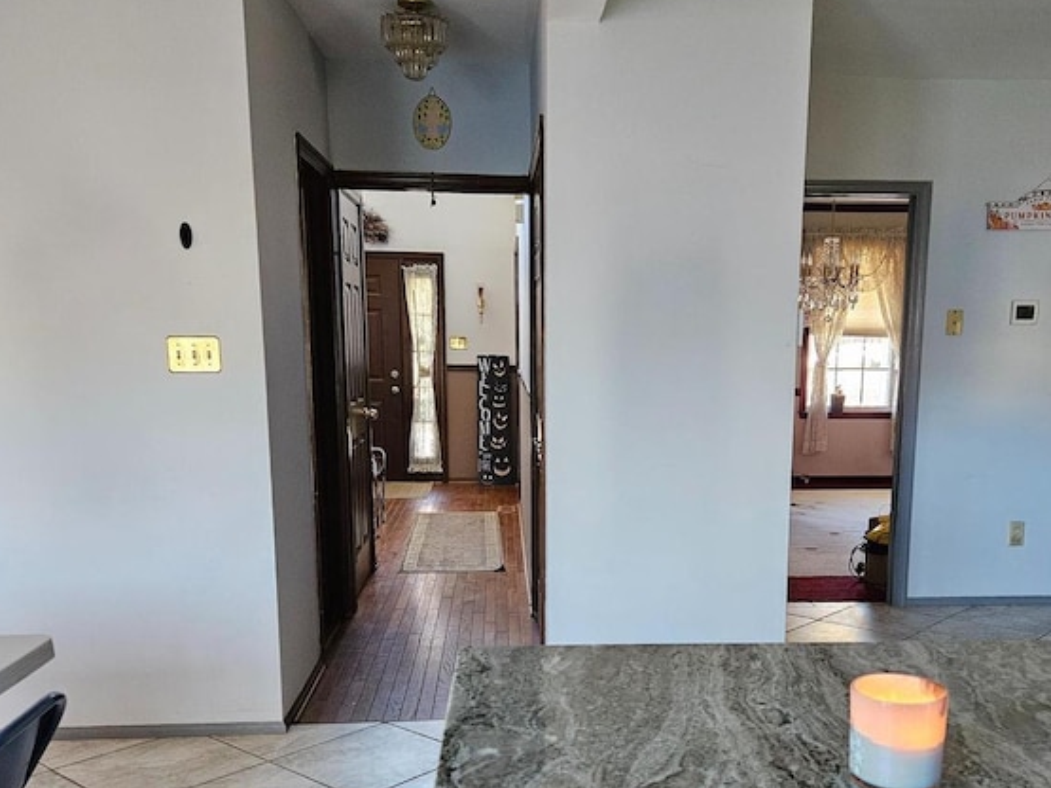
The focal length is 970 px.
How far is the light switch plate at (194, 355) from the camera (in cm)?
315.4
